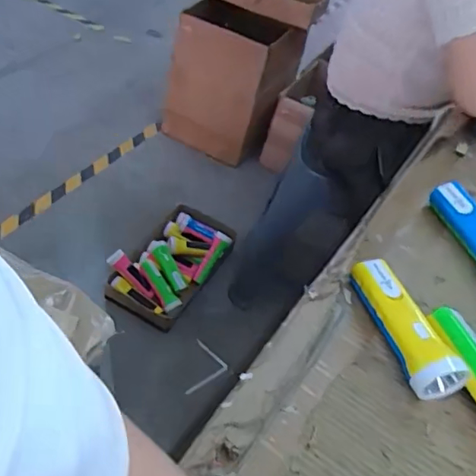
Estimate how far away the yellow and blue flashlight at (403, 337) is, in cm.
56.3
